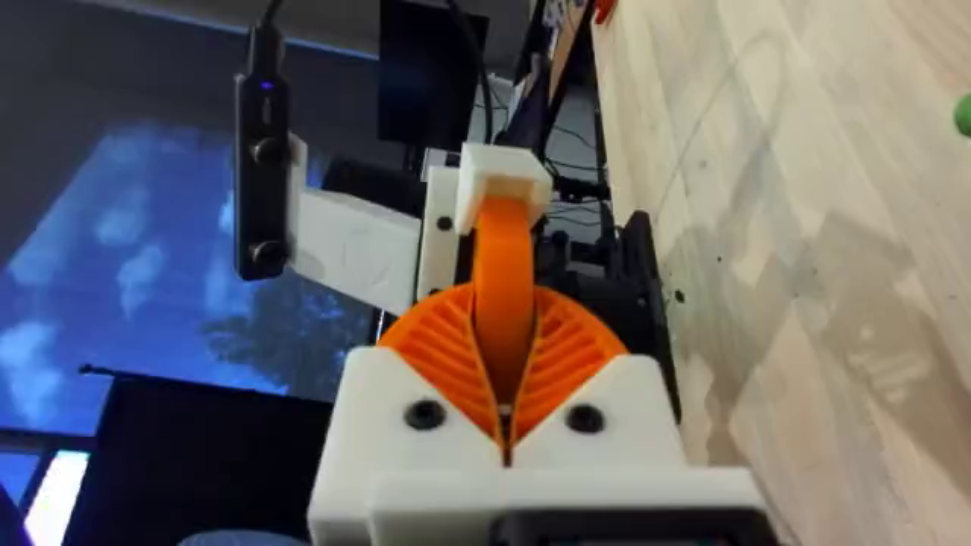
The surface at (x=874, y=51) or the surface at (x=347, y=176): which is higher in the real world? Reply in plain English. It's the surface at (x=347, y=176).
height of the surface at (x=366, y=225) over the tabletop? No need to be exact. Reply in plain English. Its height is 0.23 m.
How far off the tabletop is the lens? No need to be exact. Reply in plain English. The camera is at 0.20 m.
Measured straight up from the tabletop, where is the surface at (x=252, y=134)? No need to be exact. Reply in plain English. Its height is 0.30 m.
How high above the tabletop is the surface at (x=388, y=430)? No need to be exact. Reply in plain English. It's 0.20 m up.
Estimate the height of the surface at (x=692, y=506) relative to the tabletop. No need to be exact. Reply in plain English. Its height is 0.15 m.
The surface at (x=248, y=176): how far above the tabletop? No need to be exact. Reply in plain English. Its height is 0.30 m.
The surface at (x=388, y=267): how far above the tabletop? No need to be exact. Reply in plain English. Its height is 0.21 m.
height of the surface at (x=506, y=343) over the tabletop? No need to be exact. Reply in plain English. Its height is 0.17 m.
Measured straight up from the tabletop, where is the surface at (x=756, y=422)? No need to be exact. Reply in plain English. It's 0.00 m up.
